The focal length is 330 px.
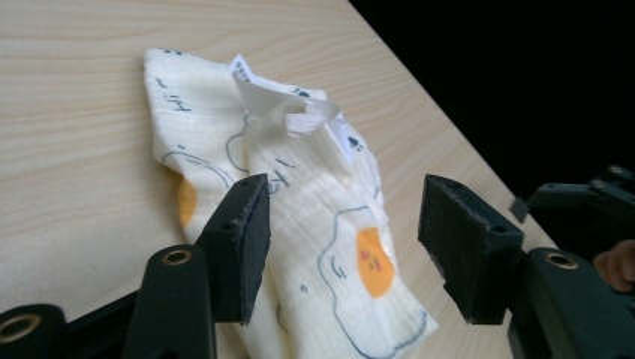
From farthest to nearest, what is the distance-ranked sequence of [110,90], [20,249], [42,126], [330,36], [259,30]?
1. [330,36]
2. [259,30]
3. [110,90]
4. [42,126]
5. [20,249]

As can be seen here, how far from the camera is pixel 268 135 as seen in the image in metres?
0.167

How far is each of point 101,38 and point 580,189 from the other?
0.353m

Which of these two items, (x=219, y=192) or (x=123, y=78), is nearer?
(x=219, y=192)

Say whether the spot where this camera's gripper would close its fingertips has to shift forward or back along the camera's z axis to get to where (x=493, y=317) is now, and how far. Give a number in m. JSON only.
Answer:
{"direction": "back", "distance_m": 0.038}

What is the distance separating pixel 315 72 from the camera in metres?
0.307

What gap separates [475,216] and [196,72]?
184mm

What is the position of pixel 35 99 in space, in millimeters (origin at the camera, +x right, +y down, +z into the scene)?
(-133, -38, 152)

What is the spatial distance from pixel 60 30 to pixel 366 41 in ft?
1.067

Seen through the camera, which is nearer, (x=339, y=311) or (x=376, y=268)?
(x=339, y=311)

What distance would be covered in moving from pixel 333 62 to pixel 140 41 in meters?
0.187

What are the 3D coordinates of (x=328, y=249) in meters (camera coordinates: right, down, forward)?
(0.005, 0.033, 0.154)

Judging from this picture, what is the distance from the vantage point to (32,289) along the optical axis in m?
0.116

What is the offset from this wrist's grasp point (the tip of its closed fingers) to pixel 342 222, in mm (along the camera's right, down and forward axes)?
(3, 14, 49)

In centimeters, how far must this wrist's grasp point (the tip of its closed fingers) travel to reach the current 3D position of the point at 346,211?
5.4

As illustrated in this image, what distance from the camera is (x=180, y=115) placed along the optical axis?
0.169 m

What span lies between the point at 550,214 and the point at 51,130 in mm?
486

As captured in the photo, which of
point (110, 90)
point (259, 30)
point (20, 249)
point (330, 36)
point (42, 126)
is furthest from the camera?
point (330, 36)

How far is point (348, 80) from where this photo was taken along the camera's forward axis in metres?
0.334

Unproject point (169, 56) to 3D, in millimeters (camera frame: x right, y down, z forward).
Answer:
(-91, -76, 199)

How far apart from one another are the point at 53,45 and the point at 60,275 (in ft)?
0.417

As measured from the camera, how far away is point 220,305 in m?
0.075

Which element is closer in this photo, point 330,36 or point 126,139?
point 126,139

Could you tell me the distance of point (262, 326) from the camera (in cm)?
14.0

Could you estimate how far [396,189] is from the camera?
0.274 metres

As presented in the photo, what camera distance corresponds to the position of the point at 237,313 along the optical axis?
0.249 feet

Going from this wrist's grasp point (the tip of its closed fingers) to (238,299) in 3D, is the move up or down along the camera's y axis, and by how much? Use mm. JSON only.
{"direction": "down", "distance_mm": 20}
